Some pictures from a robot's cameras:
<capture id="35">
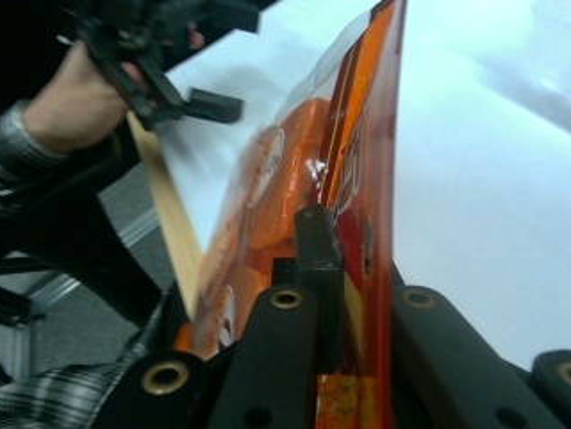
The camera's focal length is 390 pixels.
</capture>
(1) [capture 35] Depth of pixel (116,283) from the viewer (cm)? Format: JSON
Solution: {"result_cm": 48.3}
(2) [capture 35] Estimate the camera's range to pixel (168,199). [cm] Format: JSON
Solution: {"result_cm": 34.6}
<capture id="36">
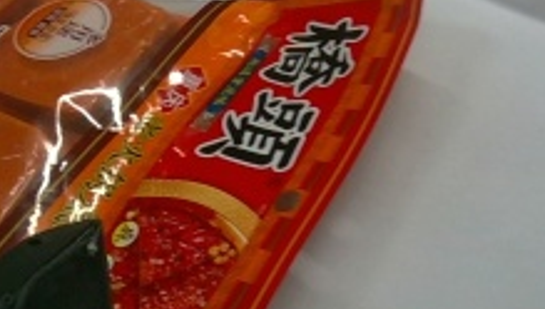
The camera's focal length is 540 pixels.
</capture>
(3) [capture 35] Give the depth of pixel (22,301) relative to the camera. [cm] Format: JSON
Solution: {"result_cm": 130.2}
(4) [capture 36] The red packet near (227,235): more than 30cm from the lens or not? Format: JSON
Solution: {"result": false}
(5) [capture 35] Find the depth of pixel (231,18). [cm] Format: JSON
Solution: {"result_cm": 32.8}
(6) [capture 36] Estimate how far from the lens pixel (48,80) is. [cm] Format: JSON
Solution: {"result_cm": 19.6}
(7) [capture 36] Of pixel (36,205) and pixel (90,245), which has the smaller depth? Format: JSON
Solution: {"result": "pixel (90,245)"}
